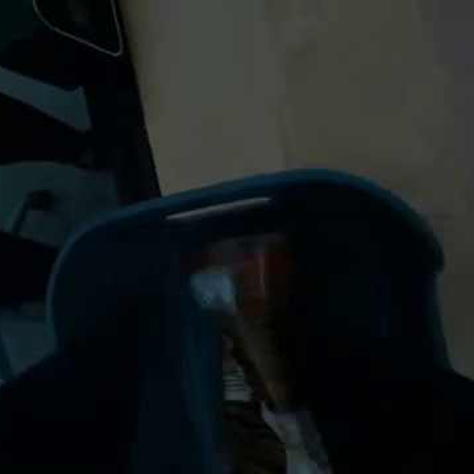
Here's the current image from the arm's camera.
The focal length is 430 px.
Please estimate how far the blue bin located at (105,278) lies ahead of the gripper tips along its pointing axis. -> 0.8 inches forward.
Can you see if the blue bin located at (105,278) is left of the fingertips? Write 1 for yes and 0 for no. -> 1
